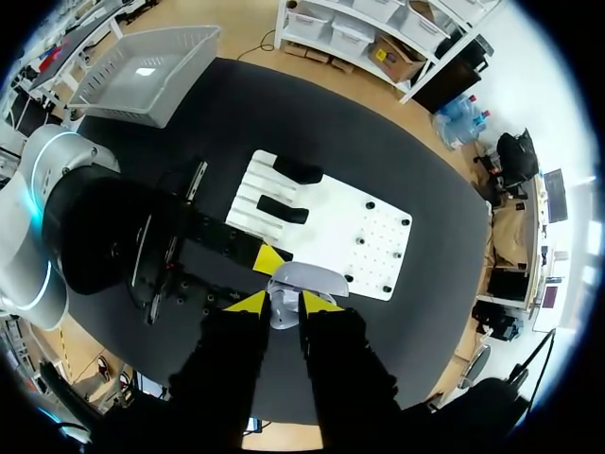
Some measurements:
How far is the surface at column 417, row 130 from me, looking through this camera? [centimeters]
Around 129.3 cm.
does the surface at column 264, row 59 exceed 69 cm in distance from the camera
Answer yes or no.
yes
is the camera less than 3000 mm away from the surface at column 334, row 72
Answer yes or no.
yes
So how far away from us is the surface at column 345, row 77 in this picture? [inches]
The surface at column 345, row 77 sits about 48.9 in away.
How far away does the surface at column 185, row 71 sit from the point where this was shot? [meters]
Looks like 0.236 m.
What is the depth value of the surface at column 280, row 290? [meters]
It's about 0.125 m away.
